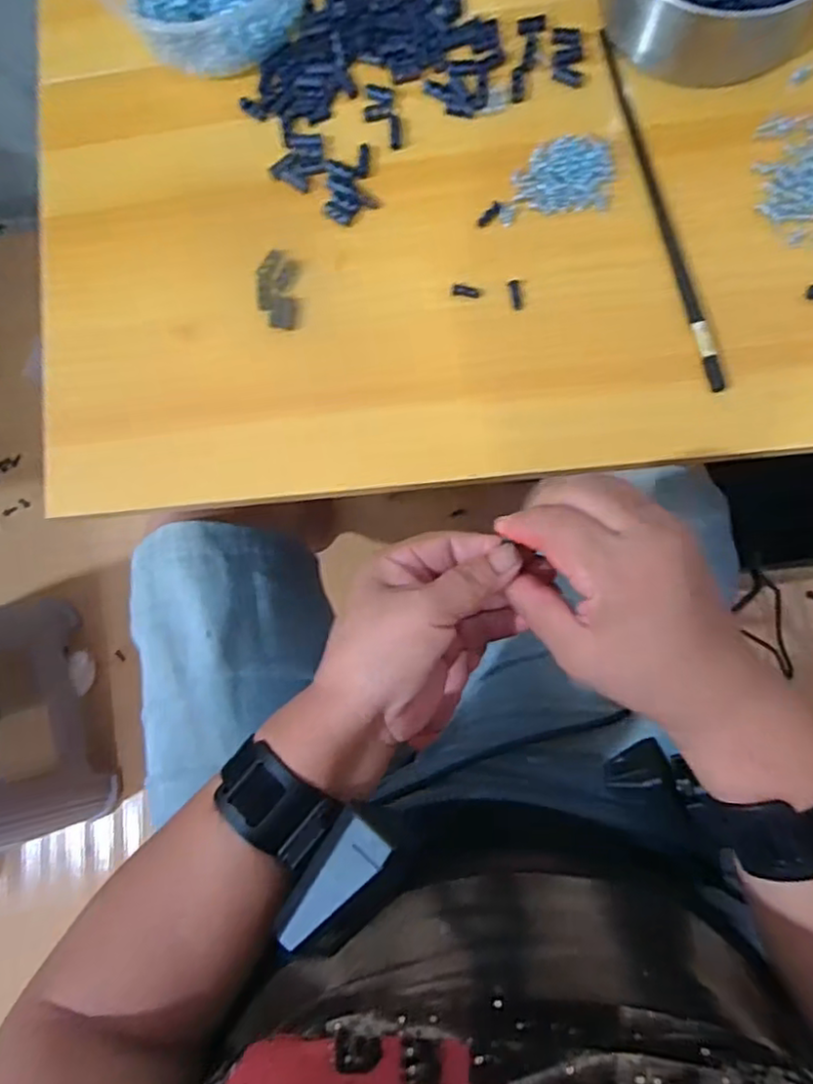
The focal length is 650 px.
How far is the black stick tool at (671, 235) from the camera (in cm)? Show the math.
Edge pixels: (601, 29), (721, 391)
Actual size across the line of sight ≈ 21.9 cm
Size in the image = √((721 - 601)² + (391 - 29)²) = 381 px
Distance = focal length · actual size / size in the image = 650 · 21.9 / 381 = 37.4 cm
